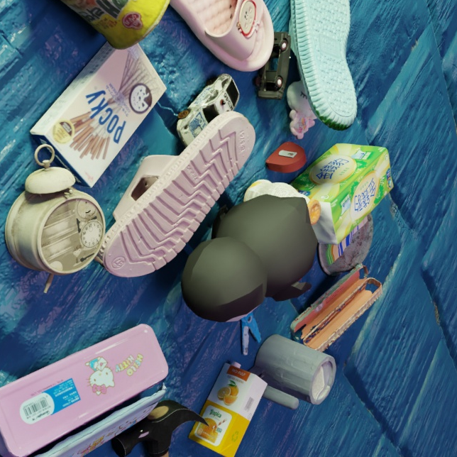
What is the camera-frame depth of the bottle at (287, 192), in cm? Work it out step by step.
Opposite edges: (247, 188), (320, 214)
True span across the view ≈ 10.9 cm
Span in pixels = sqrt((320 - 247)^2 + (214 - 188)^2) = 77 px
Focal length ≈ 650 px
Distance = focal length * true span / span in pixels = 650 * 10.9 / 77 = 92.0 cm
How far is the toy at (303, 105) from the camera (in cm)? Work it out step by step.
Opposite edges: (289, 85), (306, 132)
True span across the view ≈ 7.5 cm
Span in pixels = sqrt((306 - 289)^2 + (132 - 85)^2) = 50 px
Distance = focal length * true span / span in pixels = 650 * 7.5 / 50 = 97.5 cm
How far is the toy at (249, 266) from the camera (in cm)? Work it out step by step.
Opposite edges: (187, 257), (315, 257)
True span across the view ≈ 15.9 cm
Span in pixels = 315 - 187 = 128 px
Distance = focal length * true span / span in pixels = 650 * 15.9 / 128 = 80.7 cm
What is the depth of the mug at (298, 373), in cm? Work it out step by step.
Opposite edges: (256, 353), (333, 384)
True span across the view ≈ 12.8 cm
Span in pixels = sqrt((333 - 256)^2 + (384 - 353)^2) = 83 px
Distance = focal length * true span / span in pixels = 650 * 12.8 / 83 = 100.2 cm
